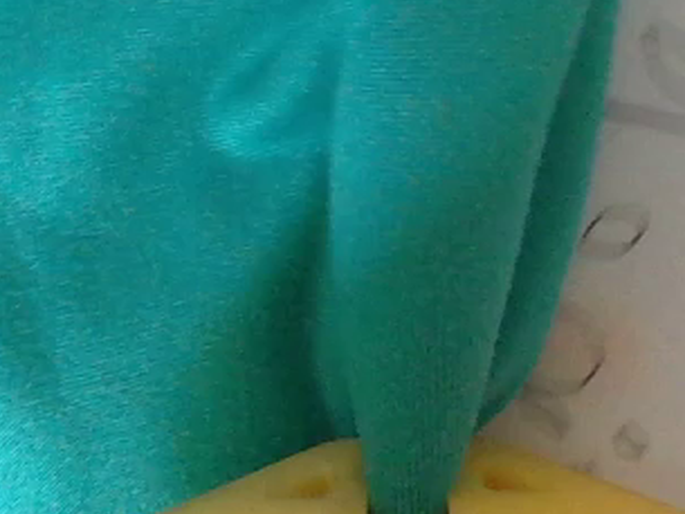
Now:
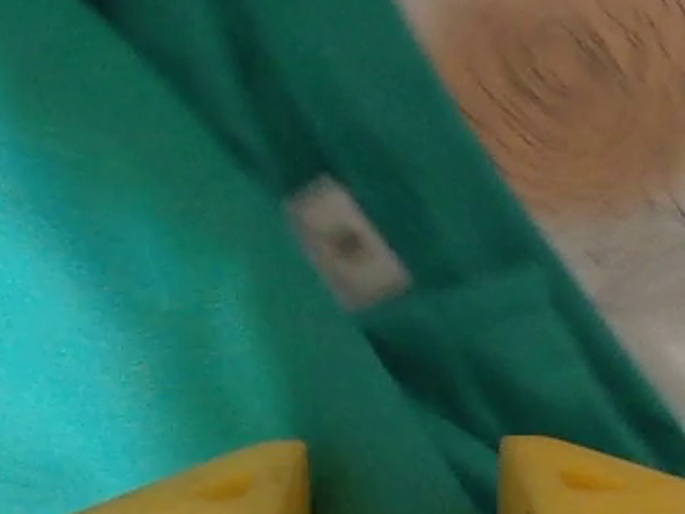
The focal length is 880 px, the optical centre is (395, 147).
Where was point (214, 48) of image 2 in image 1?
out of view
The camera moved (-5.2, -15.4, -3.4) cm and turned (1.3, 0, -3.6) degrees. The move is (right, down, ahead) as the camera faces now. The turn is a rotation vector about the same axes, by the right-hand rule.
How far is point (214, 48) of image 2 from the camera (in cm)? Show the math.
Match in image 1: out of view, so can't triangulate
Depth by eye ≈ 13.2 cm
